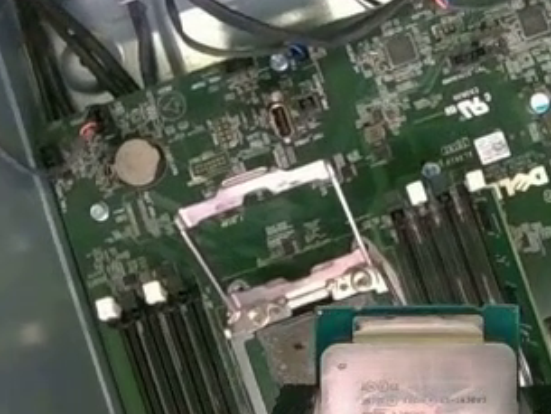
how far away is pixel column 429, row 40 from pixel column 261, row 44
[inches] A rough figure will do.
3 in
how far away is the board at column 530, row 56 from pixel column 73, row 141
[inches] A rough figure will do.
8 in
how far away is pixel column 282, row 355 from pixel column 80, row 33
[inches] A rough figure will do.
7 in
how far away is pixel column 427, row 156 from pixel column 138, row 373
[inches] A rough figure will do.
6 in
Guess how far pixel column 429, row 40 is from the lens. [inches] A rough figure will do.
12 in
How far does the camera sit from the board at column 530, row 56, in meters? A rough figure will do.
0.29 m
